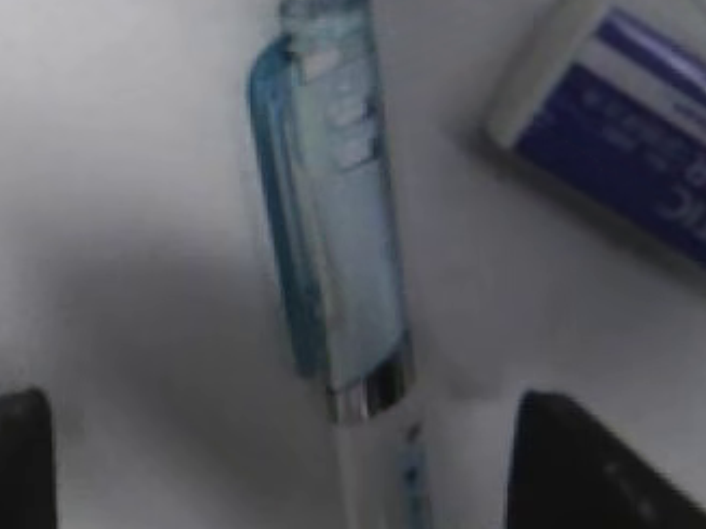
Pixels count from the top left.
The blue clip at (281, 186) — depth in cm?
12.7
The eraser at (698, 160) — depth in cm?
12.8
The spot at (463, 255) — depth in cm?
13.9
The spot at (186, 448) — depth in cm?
14.5
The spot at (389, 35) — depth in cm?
12.7
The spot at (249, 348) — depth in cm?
14.0
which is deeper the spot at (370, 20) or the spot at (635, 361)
spot at (635, 361)
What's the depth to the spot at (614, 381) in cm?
14.8
